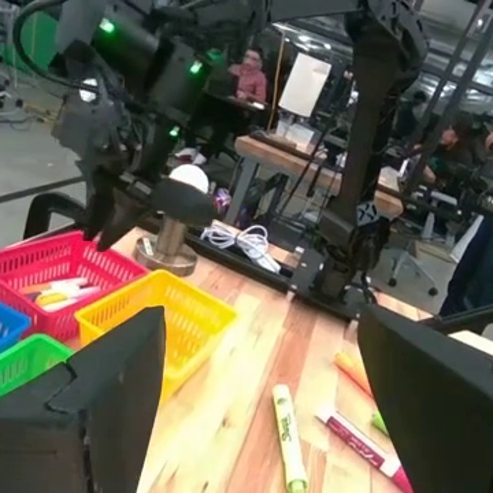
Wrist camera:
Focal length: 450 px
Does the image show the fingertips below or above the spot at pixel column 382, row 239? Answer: Below.
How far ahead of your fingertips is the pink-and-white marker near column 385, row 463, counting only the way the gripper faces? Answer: Approximately 9.2 in.
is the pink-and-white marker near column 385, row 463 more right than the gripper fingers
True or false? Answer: true
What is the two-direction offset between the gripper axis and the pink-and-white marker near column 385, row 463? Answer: 5.6 in right, then 11.1 in down.
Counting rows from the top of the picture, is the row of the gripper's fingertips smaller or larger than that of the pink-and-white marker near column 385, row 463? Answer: Smaller.
